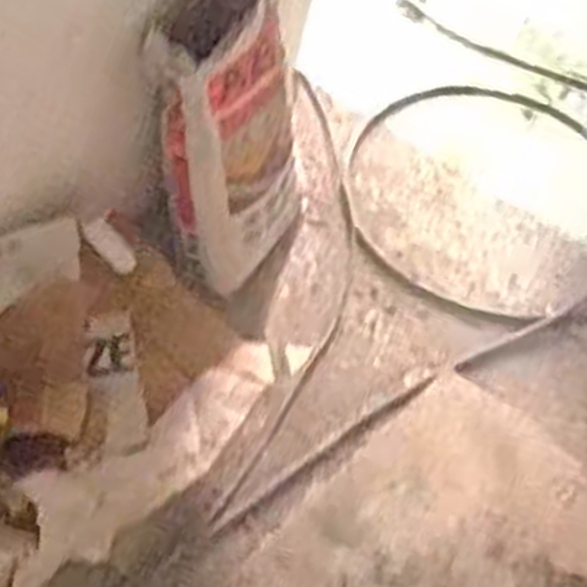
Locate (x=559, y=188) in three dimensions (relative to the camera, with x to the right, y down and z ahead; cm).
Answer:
(50.5, -20.1, 204.5)

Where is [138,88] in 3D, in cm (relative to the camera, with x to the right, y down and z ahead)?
(-22.9, -30.2, 151.7)

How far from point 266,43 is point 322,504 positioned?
2.221ft

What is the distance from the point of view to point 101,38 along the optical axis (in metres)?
1.429

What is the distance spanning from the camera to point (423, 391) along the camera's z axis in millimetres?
1718

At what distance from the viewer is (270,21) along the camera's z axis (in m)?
1.439

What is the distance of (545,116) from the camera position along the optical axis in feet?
7.022

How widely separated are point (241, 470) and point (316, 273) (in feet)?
1.356

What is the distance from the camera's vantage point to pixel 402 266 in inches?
74.05

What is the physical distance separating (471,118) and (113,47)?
2.925 feet

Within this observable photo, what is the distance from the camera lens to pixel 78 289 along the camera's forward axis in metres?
1.423

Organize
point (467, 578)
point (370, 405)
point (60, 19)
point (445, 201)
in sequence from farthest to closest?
point (445, 201) → point (370, 405) → point (467, 578) → point (60, 19)

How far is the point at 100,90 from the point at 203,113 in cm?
16.9

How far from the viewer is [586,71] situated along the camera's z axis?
7.436ft

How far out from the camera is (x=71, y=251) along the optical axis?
4.689ft

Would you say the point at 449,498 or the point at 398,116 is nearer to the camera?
the point at 449,498

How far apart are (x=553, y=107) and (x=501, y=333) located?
1.913ft

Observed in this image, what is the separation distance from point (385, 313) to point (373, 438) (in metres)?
0.254

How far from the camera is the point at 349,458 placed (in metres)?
1.622

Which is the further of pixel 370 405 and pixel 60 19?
pixel 370 405

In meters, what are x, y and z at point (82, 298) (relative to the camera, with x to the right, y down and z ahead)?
(-0.294, 0.007, 1.429)

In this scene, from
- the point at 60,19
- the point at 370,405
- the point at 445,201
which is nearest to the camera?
the point at 60,19
